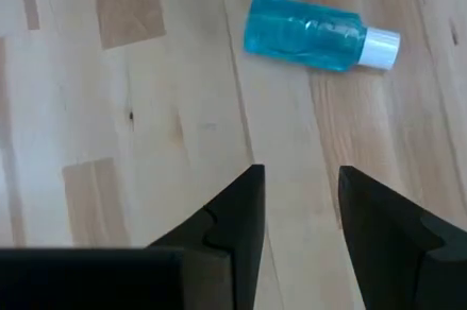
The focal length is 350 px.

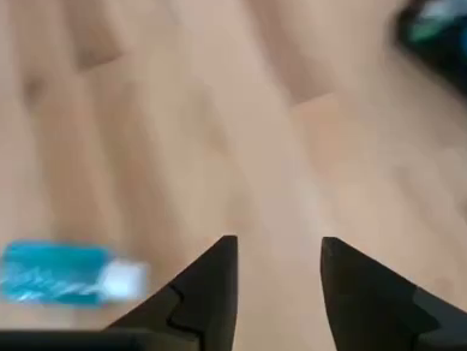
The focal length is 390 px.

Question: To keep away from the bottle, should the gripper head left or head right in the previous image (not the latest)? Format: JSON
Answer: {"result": "left"}

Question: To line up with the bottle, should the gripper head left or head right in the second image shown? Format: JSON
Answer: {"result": "left"}

